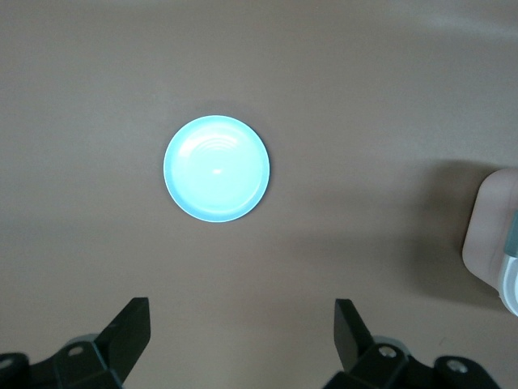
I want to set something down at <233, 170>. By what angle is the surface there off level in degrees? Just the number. 2
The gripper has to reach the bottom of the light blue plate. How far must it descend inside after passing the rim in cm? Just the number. 1.0
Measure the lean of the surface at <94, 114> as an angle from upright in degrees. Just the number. 90
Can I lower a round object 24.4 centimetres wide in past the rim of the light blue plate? No.
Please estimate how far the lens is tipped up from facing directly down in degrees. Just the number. 6
